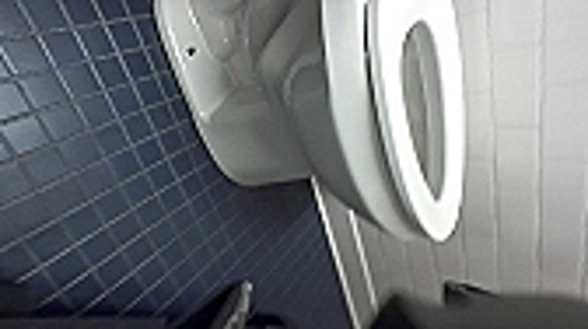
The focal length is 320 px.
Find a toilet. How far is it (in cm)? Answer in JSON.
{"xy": [320, 82], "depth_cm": 41.0}
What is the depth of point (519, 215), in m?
0.714
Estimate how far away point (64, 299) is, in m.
0.500
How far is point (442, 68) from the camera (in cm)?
53.7
